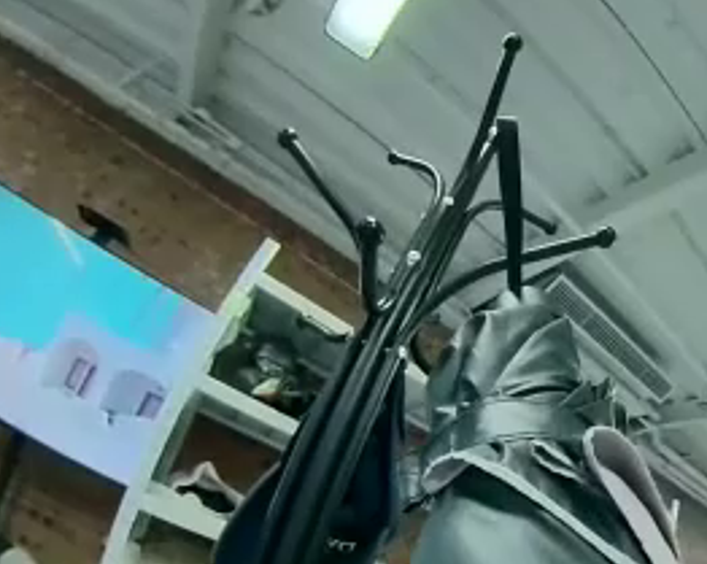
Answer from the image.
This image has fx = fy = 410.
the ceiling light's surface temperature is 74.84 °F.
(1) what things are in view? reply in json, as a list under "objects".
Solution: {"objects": ["coat rack", "dark shiny garment", "screen", "white shelves", "ceiling light", "ceiling vent", "brown wall", "dark navy item hanging on the rack"]}
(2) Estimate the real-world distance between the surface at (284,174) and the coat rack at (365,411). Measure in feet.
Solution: Roughly 7.5 feet in a straight line.
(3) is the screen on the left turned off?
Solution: no, it's on and lit up.
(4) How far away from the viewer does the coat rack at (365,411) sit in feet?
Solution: 1.2 feet from the camera.
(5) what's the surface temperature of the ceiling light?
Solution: 74.84 °F
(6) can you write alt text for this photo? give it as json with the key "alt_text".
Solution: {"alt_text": "tilted, upward view of a black metal stand with curved arms and a dark shiny garment hanging from it, under a pale ceiling"}
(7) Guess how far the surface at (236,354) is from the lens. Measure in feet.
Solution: 5.3 feet from the camera.
